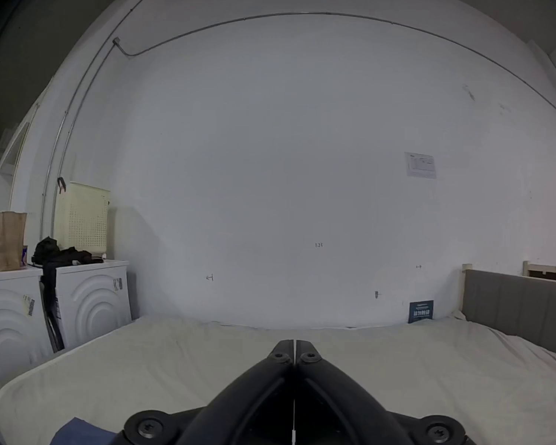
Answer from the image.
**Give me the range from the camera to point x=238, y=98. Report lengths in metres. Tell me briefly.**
Judging by eye, point x=238, y=98 is 1.33 metres from the camera.

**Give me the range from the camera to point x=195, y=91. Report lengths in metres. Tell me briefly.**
Judging by eye, point x=195, y=91 is 1.40 metres from the camera.

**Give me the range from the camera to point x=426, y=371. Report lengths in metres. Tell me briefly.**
Judging by eye, point x=426, y=371 is 0.47 metres from the camera.

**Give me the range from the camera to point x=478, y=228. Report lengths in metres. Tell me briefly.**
Judging by eye, point x=478, y=228 is 1.00 metres from the camera.

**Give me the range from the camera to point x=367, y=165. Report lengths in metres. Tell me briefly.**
Judging by eye, point x=367, y=165 is 1.16 metres from the camera.

